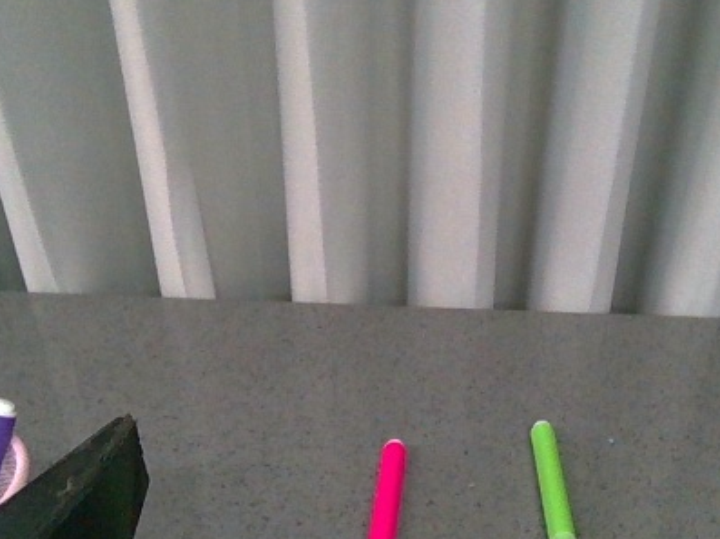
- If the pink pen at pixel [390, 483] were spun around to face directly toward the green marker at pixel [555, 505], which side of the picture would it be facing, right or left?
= right
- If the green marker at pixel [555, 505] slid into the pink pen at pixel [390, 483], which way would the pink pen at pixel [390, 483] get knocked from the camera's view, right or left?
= left
